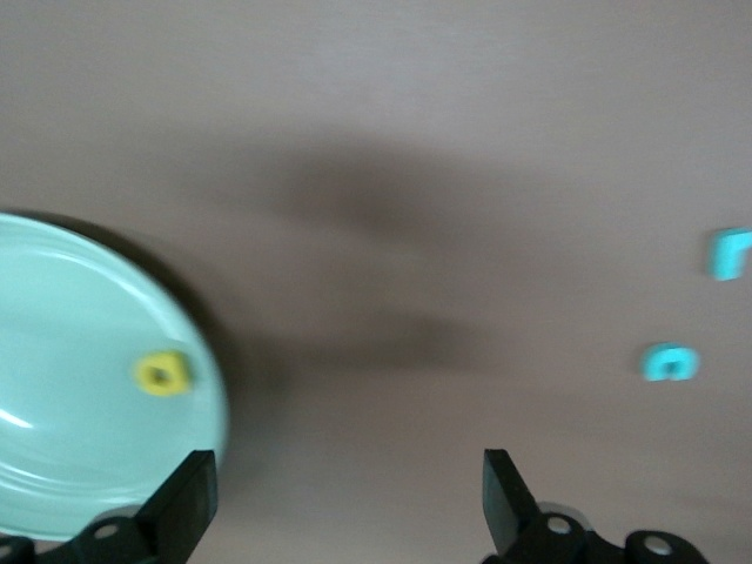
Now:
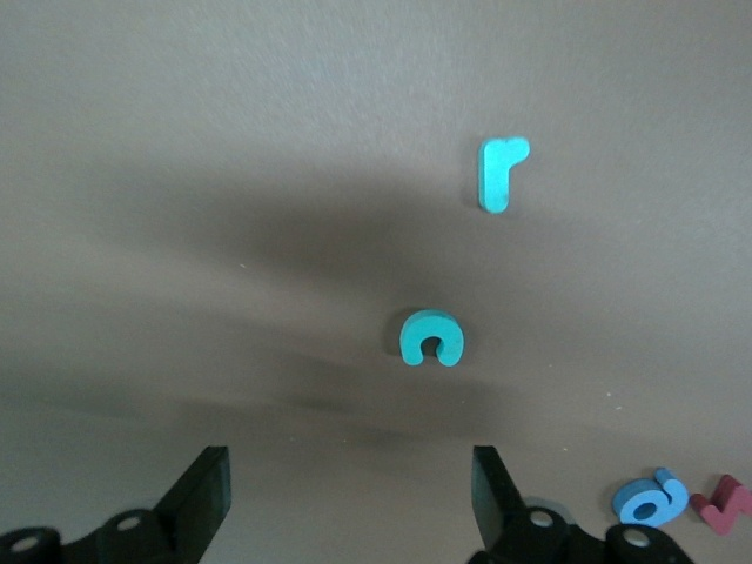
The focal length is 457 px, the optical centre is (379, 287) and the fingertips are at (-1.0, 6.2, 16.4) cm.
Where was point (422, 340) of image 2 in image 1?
[667, 365]
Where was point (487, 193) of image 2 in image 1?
[720, 268]
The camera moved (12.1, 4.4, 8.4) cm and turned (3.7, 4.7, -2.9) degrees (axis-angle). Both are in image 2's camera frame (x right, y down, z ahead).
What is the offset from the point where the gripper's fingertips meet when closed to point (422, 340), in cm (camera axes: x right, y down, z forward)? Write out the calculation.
Match in image 1: (667, 365)
Lens distortion: small
Corrected for the turn = (667, 365) rotated by (-3.7, -4.7, 2.9) degrees = (616, 405)
Shift in x = 616 - 422 = 194 px
Pixels from centre = 616 - 379 = 237 px
Depth = (focal length * move right - pixels from centre * move ahead) / shift = (457 * 12.1 - 237 * 8.4) / 194 = (5529.7 - 1990.8) / 194 = 3538.9 / 194 = 18.2 cm
Right of the camera = (x - centre x) * depth / focal length = (422 - 379) * 18.2 / 457 = 1.7 cm
Down from the camera = (y - centre y) * depth / focal length = (340 - 287) * 18.2 / 457 = 2.1 cm
Offset = (right, down, depth) - fingertips = (1.7, 2.1, 18.2) - (-1.0, 6.2, 16.4) = (2.7, -4.1, 1.8) cm
Would closing now pinch that exact spot? no
